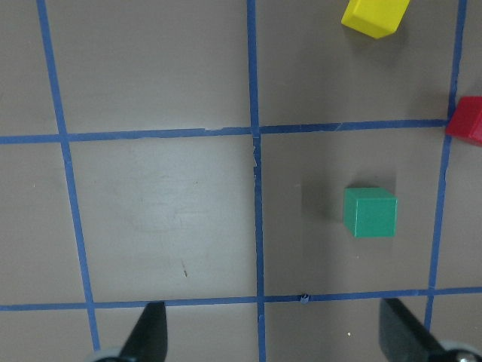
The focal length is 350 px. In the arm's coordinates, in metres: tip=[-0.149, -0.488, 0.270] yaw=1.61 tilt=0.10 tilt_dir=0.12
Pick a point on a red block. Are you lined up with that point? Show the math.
Red block: pixel (464, 126)
Going straight down, the gripper lands at: (252, 181)
Error right in the image ~ 0.236 m
Error up in the image ~ 0.064 m
Image right, in the arm's axes = (cos(yaw), sin(yaw)) = (cos(1.61), sin(1.61)) = (-0.039, 0.999)
Image up, in the arm's axes = (-sin(yaw), cos(yaw)) = (-0.999, -0.039)
Move = error right * image right + error up * image up = 0.236 * (-0.039, 0.999) + 0.064 * (-0.999, -0.039) = (-0.073, 0.233) m
Goal = tip + move = (-0.149, -0.488) + (-0.073, 0.233) = (-0.222, -0.255) m
Distance to move = sqrt((-0.073)**2 + 0.233**2) = 0.244 m
Lined up (within 0.02 m)? 0.244 >= 0.02, so no
